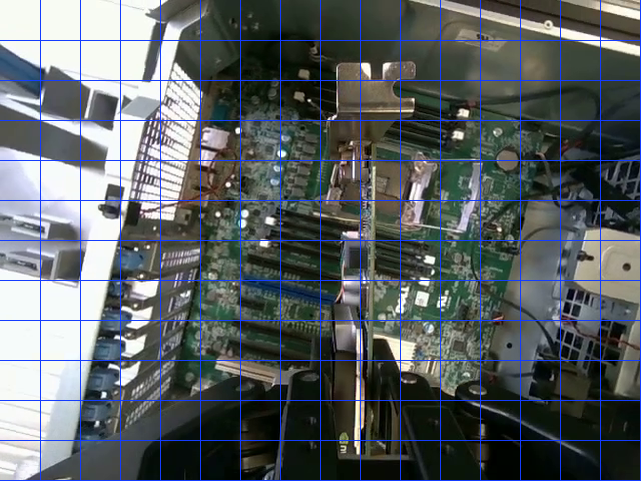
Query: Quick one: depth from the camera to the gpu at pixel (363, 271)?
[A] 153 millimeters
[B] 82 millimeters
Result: A
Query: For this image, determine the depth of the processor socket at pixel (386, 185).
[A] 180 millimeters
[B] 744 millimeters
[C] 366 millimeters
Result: C
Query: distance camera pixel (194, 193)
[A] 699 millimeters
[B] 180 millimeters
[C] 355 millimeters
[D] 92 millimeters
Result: C
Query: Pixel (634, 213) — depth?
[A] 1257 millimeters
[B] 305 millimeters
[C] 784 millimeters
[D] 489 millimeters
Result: B
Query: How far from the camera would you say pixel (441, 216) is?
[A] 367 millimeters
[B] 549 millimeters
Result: A
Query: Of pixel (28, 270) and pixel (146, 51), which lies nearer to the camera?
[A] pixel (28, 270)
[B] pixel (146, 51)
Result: B
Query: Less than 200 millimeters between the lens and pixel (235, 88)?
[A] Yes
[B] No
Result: B
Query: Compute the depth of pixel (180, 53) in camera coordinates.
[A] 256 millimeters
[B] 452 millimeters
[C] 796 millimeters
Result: A
